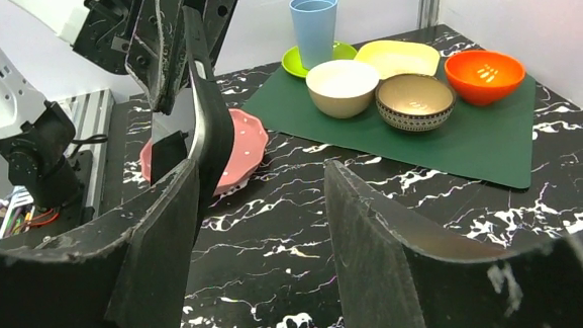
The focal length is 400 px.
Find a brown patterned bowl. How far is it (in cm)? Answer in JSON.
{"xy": [413, 101], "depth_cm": 61.2}
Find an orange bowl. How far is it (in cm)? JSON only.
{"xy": [482, 76], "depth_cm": 64.3}
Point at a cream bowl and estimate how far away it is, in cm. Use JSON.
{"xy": [341, 86], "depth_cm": 66.9}
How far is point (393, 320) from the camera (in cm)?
7.1
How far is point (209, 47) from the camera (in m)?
0.255
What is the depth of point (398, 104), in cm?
61.3
